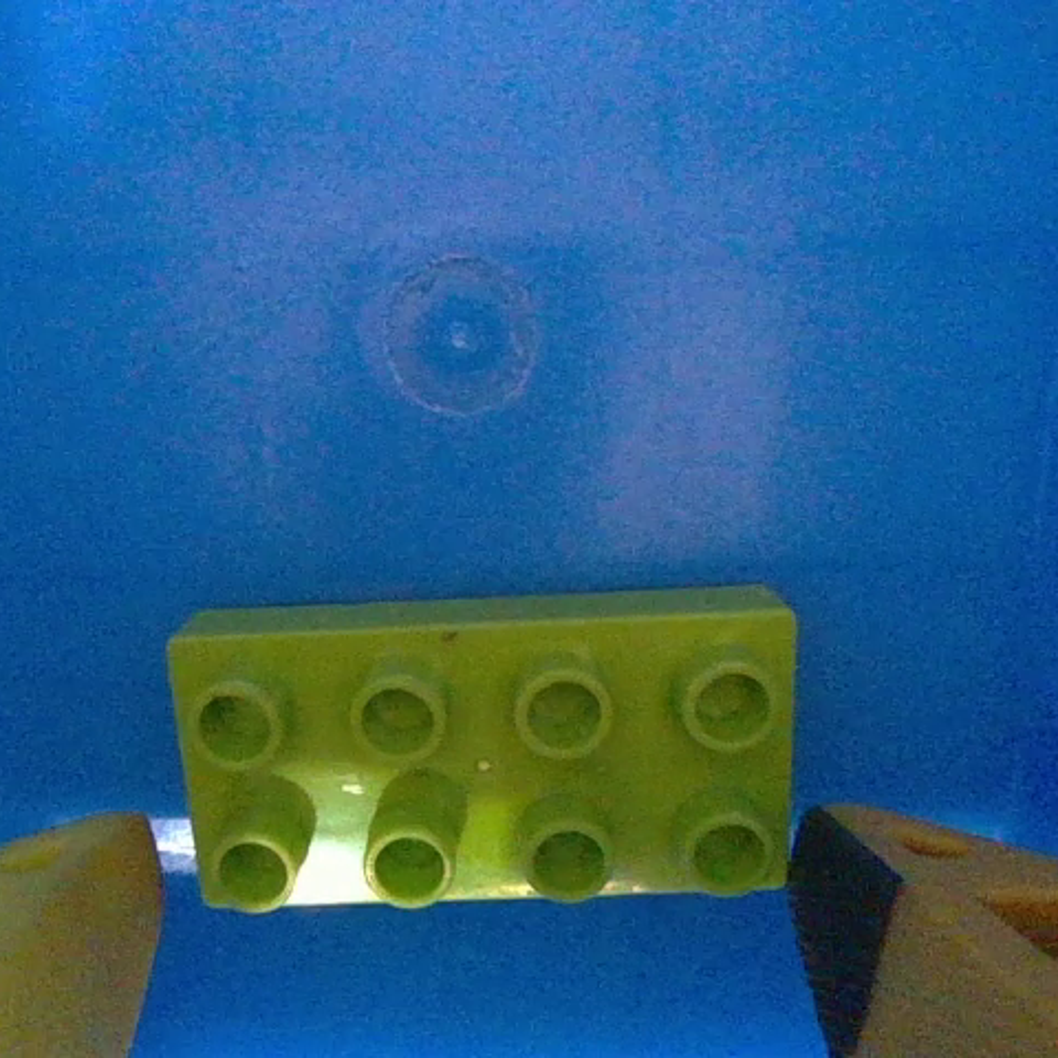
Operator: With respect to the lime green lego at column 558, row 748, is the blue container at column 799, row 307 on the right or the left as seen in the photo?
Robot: Right
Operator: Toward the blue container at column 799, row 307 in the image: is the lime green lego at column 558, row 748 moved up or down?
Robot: Up
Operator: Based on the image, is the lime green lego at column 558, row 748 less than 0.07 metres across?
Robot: Yes
